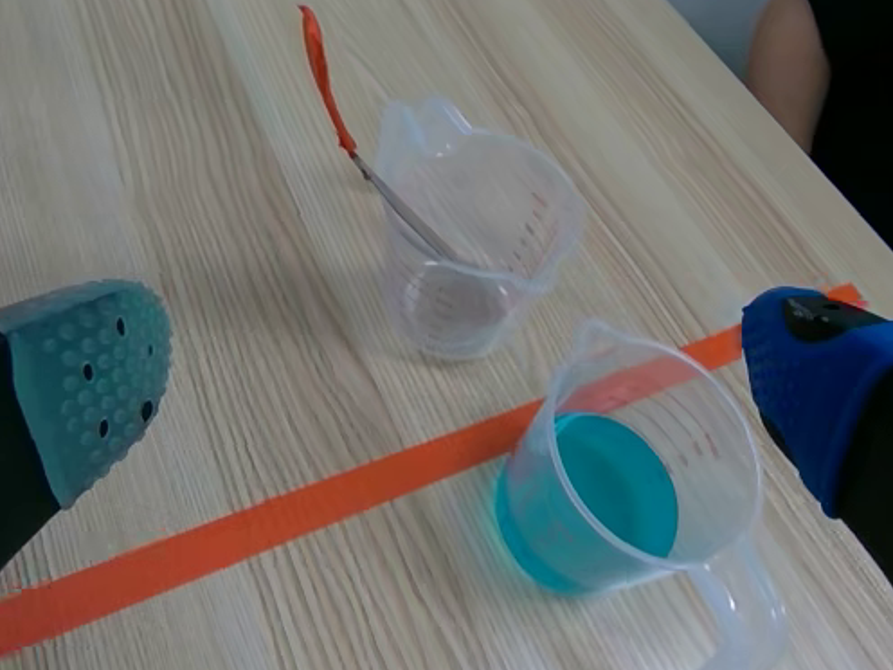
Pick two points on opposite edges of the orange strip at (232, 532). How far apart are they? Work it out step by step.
True span ≈ 2.0 cm
Edges: (226, 516), (243, 560)
Span in pixels = √((243 - 226)² + (560 - 516)²) = 47 px
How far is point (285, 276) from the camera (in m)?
0.371
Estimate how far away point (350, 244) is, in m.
0.395
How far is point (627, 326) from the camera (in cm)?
41.8
